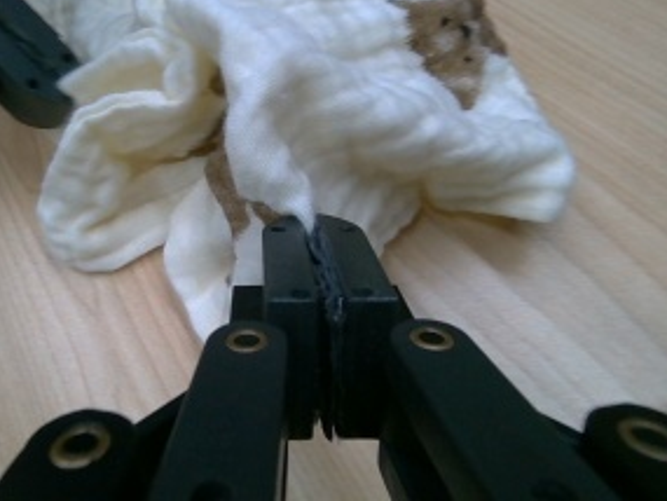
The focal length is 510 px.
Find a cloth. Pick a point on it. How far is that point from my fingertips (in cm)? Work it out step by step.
Where the fingertips would meet: pixel (305, 259), depth ≈ 11.2 cm
Cloth: pixel (289, 92), depth ≈ 9.9 cm
Forward = object depth − fingertip depth = 9.9 − 11.2 = -1.3 cm
Right of the fingertips ≈ -0.4 cm
Down from the fingertips ≈ -3.3 cm
Straight-line distance = √(forward² + right² + down²) = √((-1.3)² + (-0.4)² + (-3.3)²) = 3.6 cm
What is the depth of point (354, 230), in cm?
9.5
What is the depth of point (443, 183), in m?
0.130
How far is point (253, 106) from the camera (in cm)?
9.8
